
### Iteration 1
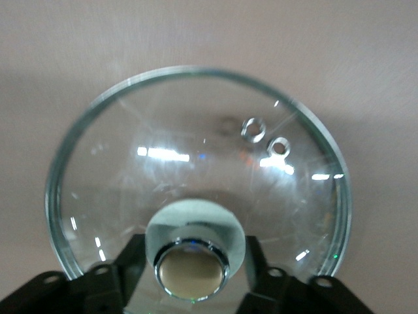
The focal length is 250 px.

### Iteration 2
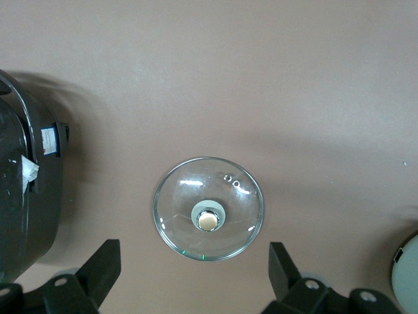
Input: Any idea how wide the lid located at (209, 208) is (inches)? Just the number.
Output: 9.5
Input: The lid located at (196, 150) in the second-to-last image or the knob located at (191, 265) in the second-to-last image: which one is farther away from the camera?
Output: lid
